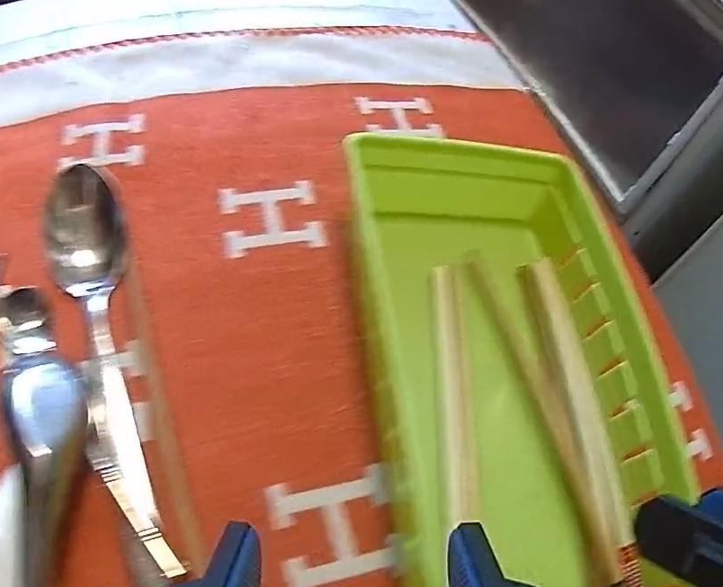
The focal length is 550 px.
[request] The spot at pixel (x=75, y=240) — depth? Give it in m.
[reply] Approximately 0.218 m.
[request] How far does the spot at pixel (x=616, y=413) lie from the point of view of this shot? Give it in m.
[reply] Around 0.226 m.
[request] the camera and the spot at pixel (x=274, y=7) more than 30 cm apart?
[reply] Yes.
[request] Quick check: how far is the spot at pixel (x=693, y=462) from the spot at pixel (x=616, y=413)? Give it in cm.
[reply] Around 6.9 cm, point to point.
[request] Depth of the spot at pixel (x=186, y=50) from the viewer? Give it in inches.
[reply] The camera is 13.1 in from the spot at pixel (x=186, y=50).
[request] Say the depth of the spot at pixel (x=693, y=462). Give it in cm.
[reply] 24.1 cm or so.
